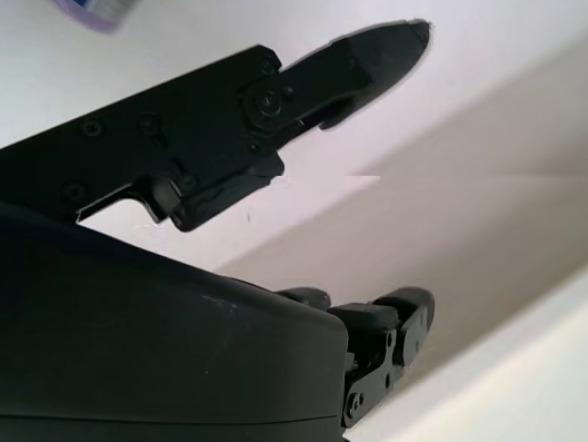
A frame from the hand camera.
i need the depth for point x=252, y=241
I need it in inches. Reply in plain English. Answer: Point x=252, y=241 is at a depth of 24.5 inches.
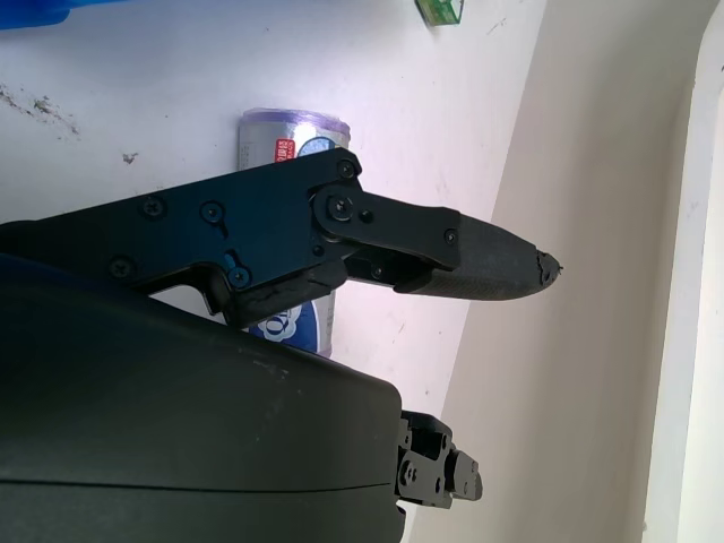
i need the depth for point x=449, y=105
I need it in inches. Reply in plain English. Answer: Point x=449, y=105 is at a depth of 17.7 inches.
